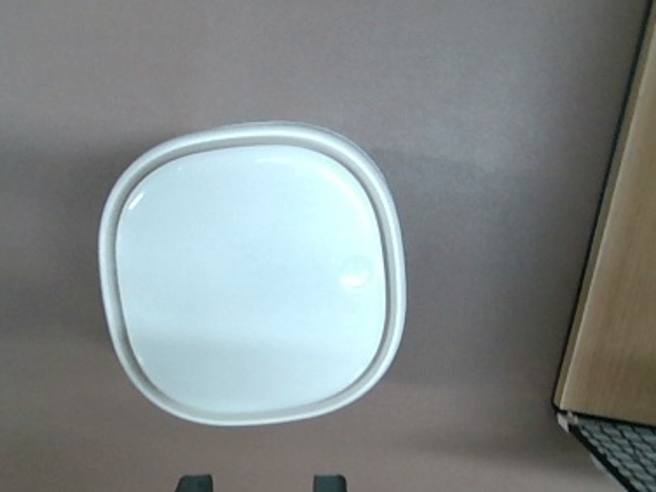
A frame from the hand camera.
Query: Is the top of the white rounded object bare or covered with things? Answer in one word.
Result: Bare
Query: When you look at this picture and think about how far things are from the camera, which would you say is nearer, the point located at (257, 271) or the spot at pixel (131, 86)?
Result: point located at (257, 271)
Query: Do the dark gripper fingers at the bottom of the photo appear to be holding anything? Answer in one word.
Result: No
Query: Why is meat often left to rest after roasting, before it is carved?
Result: So it keeps more of its juices
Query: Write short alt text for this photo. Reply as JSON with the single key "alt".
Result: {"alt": "A glossy white object with rounded corners and a raised rim on a grey-brown surface, with a wooden object at the right edge."}
